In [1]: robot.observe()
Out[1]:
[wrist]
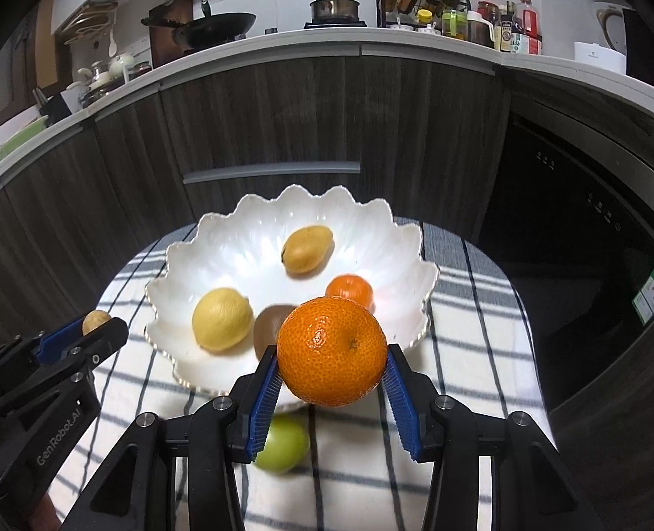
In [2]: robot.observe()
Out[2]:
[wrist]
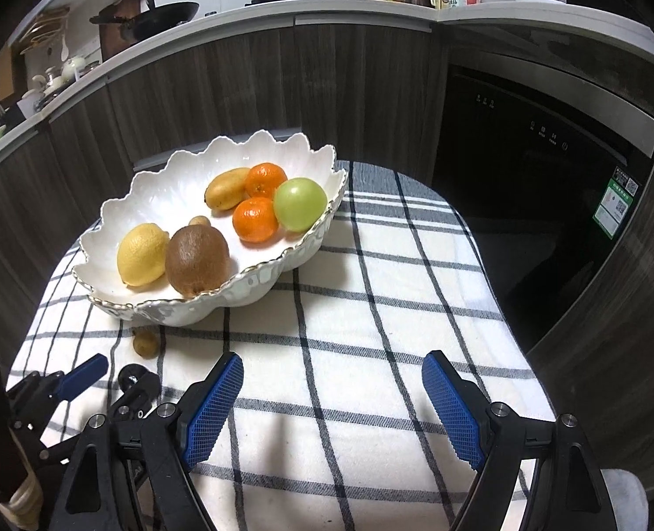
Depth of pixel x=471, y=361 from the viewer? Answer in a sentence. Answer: The depth is 16.7 cm.
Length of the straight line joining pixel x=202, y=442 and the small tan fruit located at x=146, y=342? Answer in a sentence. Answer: My estimate is 14.7 cm.
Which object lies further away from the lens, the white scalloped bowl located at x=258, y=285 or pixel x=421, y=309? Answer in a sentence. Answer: Pixel x=421, y=309 is further away.
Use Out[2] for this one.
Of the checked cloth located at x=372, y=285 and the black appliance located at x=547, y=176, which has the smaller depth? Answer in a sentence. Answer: That would be the checked cloth.
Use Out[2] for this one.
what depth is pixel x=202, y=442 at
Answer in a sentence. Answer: Pixel x=202, y=442 sits about 6.7 cm away.
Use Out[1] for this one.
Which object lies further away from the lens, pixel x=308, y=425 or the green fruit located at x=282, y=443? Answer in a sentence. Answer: Pixel x=308, y=425 sits farther back.
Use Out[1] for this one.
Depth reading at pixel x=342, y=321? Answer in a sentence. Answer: That's 10.0 cm.
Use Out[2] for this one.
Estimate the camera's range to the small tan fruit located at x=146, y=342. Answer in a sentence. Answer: The camera is 17.3 cm from the small tan fruit located at x=146, y=342.
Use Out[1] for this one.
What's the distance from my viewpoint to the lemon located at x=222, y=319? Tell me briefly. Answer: Close to 21.8 cm.
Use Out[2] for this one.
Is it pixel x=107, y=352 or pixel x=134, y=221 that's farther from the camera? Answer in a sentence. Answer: Pixel x=134, y=221 lies farther out.
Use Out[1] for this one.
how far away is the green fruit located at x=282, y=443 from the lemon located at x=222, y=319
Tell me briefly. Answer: roughly 11.6 cm
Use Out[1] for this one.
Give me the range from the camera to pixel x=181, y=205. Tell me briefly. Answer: Around 86.4 cm.
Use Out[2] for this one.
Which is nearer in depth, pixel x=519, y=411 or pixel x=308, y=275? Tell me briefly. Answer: pixel x=519, y=411
